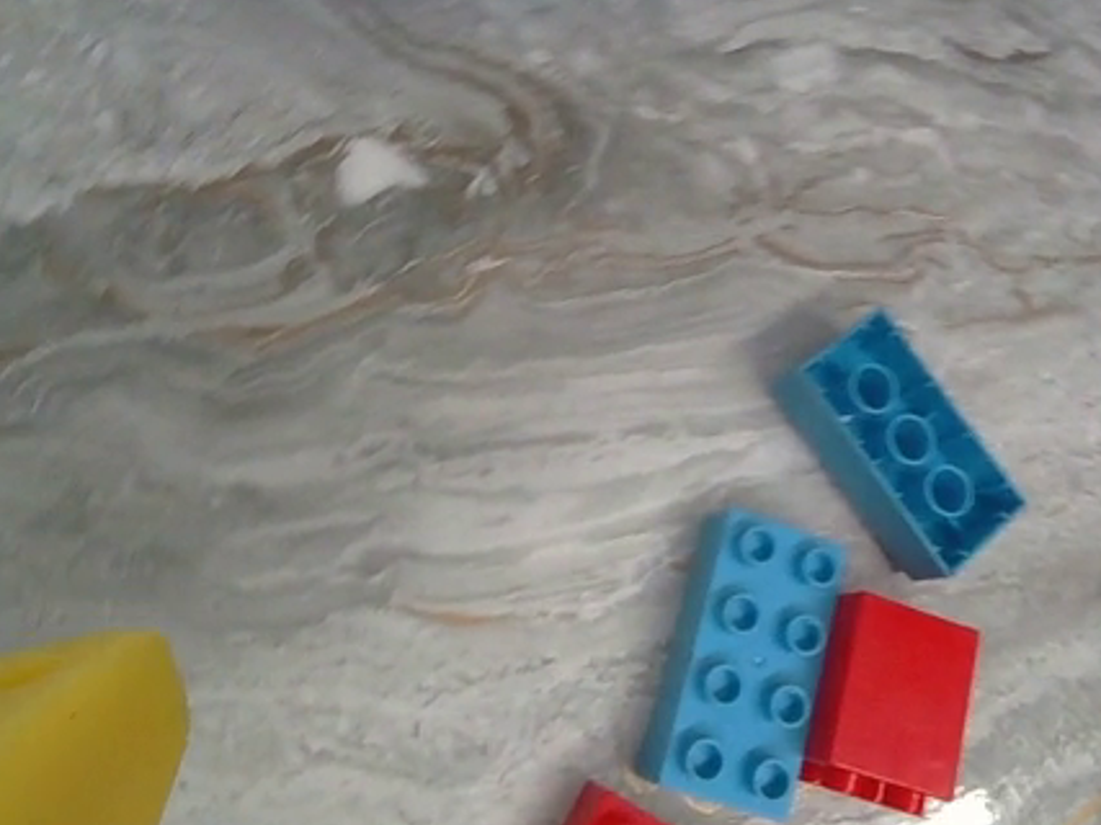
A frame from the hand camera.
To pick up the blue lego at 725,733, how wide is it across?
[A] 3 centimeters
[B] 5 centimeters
[A]
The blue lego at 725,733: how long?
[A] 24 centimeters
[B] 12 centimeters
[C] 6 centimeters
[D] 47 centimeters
[C]
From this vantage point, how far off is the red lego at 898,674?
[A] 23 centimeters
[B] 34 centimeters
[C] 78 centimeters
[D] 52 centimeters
[A]
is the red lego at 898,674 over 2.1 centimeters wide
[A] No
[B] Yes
[B]
